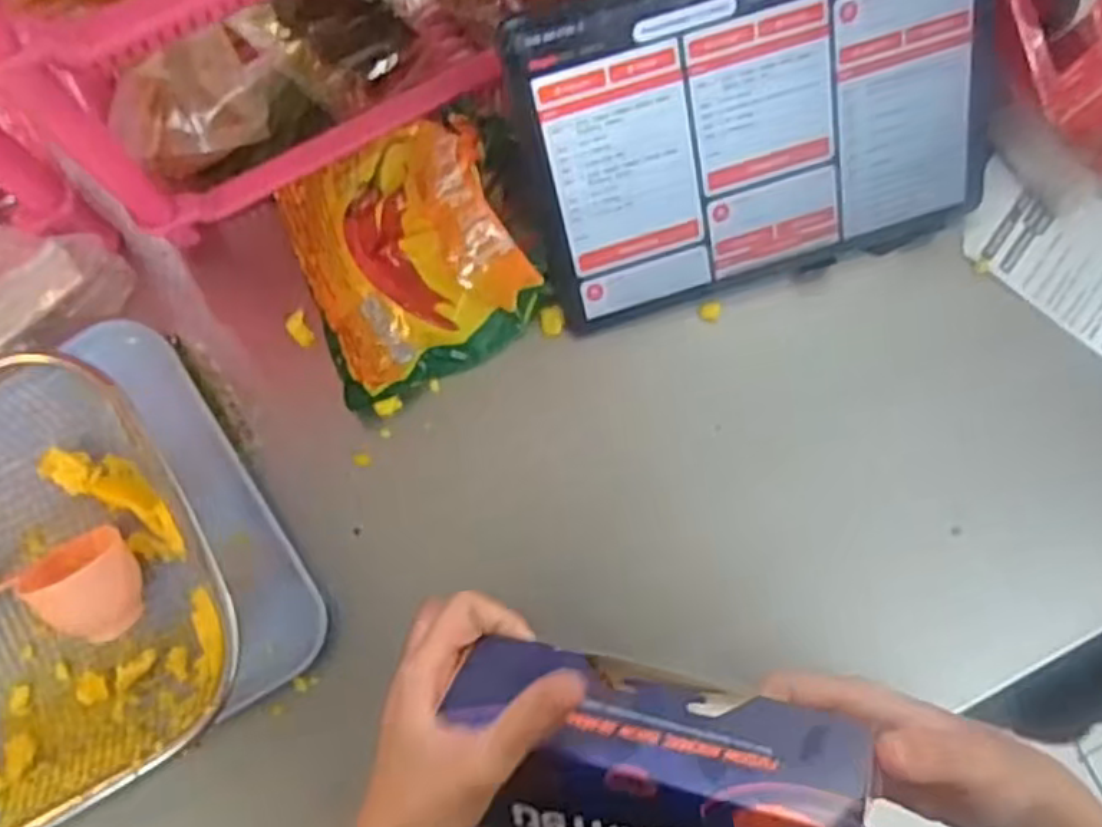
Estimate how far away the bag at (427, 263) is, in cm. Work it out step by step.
Edge pixels: (376, 141), (474, 367)
Actual size: about 13.3 cm
Size in pixels = sqrt((474 - 376)^2 + (367 - 141)^2) = 246 px
Focal length: about 910 px
Depth = focal length * actual size / size in pixels = 910 * 13.3 / 246 = 49.2 cm
